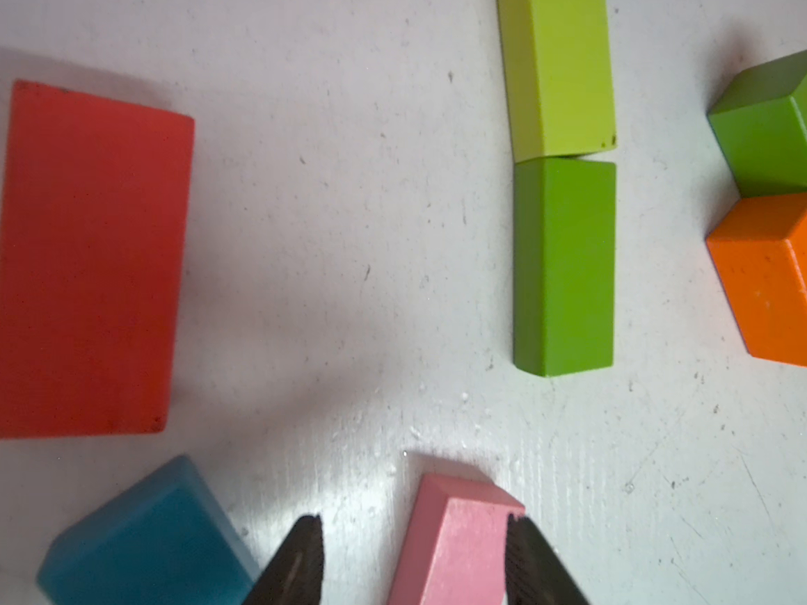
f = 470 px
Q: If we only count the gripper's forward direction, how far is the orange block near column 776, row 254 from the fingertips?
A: About 9.0 cm.
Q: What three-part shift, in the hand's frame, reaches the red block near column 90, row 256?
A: Left: 6.2 cm, up: 5.1 cm, forward: 2.0 cm.
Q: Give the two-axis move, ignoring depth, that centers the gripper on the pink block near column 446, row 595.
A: Right: 1.0 cm, down: 3.9 cm.
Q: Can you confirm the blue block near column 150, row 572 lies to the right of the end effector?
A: No.
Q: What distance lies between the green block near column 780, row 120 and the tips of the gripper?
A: About 18.1 cm.
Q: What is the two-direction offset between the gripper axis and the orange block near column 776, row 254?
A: Right: 13.1 cm, up: 2.0 cm.
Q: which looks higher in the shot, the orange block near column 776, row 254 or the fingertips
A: The orange block near column 776, row 254.
